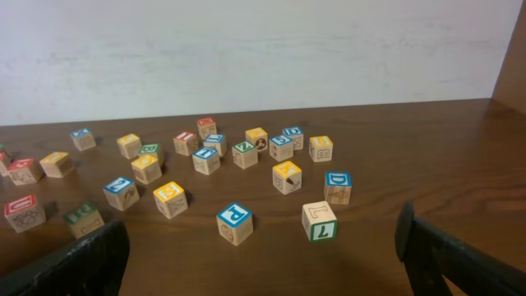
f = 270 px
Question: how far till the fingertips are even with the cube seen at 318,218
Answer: Something like 6.3in.

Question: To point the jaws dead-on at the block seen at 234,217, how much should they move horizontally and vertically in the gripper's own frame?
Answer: You'd move 1.2in left and 4.8in down.

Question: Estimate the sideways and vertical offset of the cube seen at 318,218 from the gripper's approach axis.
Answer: Shift 2.4in right and 4.7in down.

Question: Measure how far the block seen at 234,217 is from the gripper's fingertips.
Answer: About 8.2in from the block seen at 234,217.

